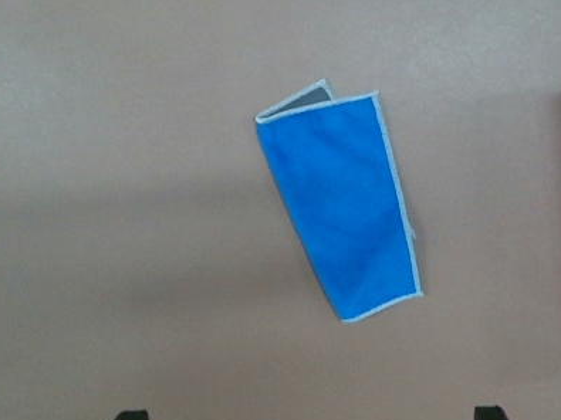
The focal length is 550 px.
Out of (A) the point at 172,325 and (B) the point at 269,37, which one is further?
(A) the point at 172,325

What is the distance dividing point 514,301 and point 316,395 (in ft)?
0.846

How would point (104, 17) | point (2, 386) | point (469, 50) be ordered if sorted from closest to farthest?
point (469, 50)
point (104, 17)
point (2, 386)

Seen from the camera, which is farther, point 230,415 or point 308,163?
point 230,415

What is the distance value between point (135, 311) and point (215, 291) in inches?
3.87

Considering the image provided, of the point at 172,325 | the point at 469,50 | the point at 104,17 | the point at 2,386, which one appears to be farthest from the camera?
the point at 2,386

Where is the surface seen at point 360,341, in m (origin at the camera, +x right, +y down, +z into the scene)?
(0.093, 0.153, 0.632)

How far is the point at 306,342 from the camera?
64.2cm

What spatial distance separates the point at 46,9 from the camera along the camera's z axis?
2.015 feet

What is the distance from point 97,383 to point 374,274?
36.2 cm

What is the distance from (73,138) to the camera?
63.6 centimetres

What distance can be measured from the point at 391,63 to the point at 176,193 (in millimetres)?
274

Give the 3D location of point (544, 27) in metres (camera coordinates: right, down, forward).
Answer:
(0.272, -0.189, 0.538)

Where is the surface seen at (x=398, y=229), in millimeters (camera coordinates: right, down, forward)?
(130, 21, 593)

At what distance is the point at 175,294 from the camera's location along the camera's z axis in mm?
653

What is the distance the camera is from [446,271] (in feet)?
1.973

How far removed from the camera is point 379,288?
60.7cm

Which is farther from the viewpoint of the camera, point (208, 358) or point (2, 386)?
point (2, 386)

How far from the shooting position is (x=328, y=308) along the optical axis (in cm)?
63.0

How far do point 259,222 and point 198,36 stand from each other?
0.684 feet

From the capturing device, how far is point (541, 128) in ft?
1.827

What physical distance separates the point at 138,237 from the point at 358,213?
25.1 centimetres

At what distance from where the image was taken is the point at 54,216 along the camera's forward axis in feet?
2.155
